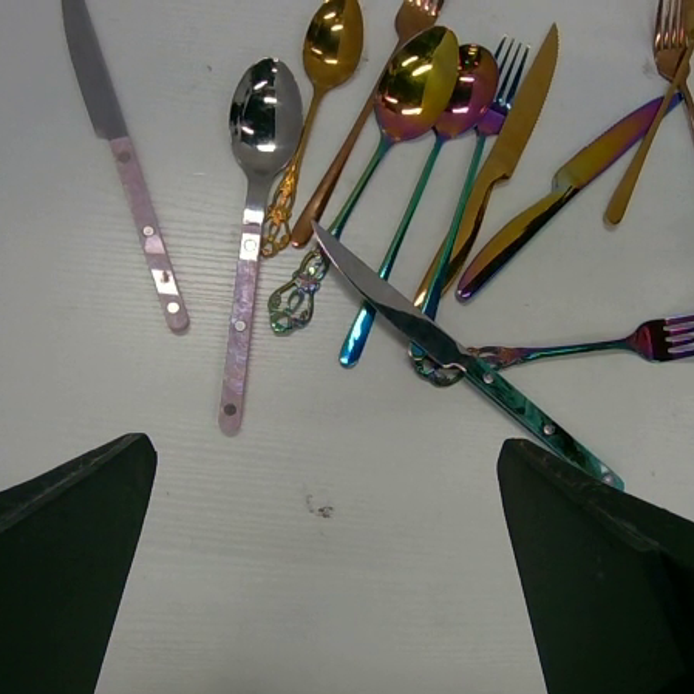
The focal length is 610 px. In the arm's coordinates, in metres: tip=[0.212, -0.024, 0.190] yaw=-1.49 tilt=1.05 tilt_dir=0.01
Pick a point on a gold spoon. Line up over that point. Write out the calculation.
Gold spoon: pixel (334, 34)
Going straight down, the gripper lands at: (293, 464)
Gap right in the image ≈ 0.017 m
Gap up in the image ≈ 0.246 m
Image right, in the arm's axes = (cos(yaw), sin(yaw)) = (cos(-1.49), sin(-1.49)) = (0.081, -0.997)
Image up, in the arm's axes = (-sin(yaw), cos(yaw)) = (0.997, 0.081)
Move = gap right × image right + gap up × image up = 0.017 × (0.081, -0.997) + 0.246 × (0.997, 0.081) = (0.247, 0.003) m
Target = tip + move = (0.212, -0.024) + (0.247, 0.003) = (0.459, -0.021) m
Length of the move = √(0.247² + 0.003²) = 0.247 m
Lined up to begin with (within 0.02 m)? 0.247 ≥ 0.02, so no
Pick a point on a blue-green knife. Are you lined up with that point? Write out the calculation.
Blue-green knife: pixel (379, 294)
Going straight down, the gripper lands at: (293, 464)
Gap right in the image ≈ 0.047 m
Gap up in the image ≈ 0.097 m
Image right, in the arm's axes = (cos(yaw), sin(yaw)) = (cos(-1.49), sin(-1.49)) = (0.081, -0.997)
Image up, in the arm's axes = (-sin(yaw), cos(yaw)) = (0.997, 0.081)
Move = gap right × image right + gap up × image up = 0.047 × (0.081, -0.997) + 0.097 × (0.997, 0.081) = (0.101, -0.039) m
Target = tip + move = (0.212, -0.024) + (0.101, -0.039) = (0.313, -0.063) m
Length of the move = √(0.101² + (-0.039)²) = 0.108 m
Lined up (within 0.02 m)? 0.108 ≥ 0.02, so no
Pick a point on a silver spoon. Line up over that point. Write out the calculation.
Silver spoon: pixel (266, 108)
Going straight down, the gripper lands at: (293, 464)
Gap right in the image ≈ -0.020 m
Gap up in the image ≈ 0.192 m
Image right, in the arm's axes = (cos(yaw), sin(yaw)) = (cos(-1.49), sin(-1.49)) = (0.081, -0.997)
Image up, in the arm's axes = (-sin(yaw), cos(yaw)) = (0.997, 0.081)
Move = gap right × image right + gap up × image up = -0.020 × (0.081, -0.997) + 0.192 × (0.997, 0.081) = (0.190, 0.035) m
Target = tip + move = (0.212, -0.024) + (0.190, 0.035) = (0.402, 0.011) m
Length of the move = √(0.190² + 0.035²) = 0.193 m
Lined up to begin with (within 0.02 m)? 0.193 ≥ 0.02, so no
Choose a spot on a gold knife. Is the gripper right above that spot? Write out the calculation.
Gold knife: pixel (520, 122)
Going straight down, the gripper lands at: (293, 464)
Gap right in the image ≈ 0.135 m
Gap up in the image ≈ 0.211 m
Image right, in the arm's axes = (cos(yaw), sin(yaw)) = (cos(-1.49), sin(-1.49)) = (0.081, -0.997)
Image up, in the arm's axes = (-sin(yaw), cos(yaw)) = (0.997, 0.081)
Move = gap right × image right + gap up × image up = 0.135 × (0.081, -0.997) + 0.211 × (0.997, 0.081) = (0.221, -0.118) m
Target = tip + move = (0.212, -0.024) + (0.221, -0.118) = (0.433, -0.142) m
Length of the move = √(0.221² + (-0.118)²) = 0.251 m
Lined up (within 0.02 m)? 0.251 ≥ 0.02, so no
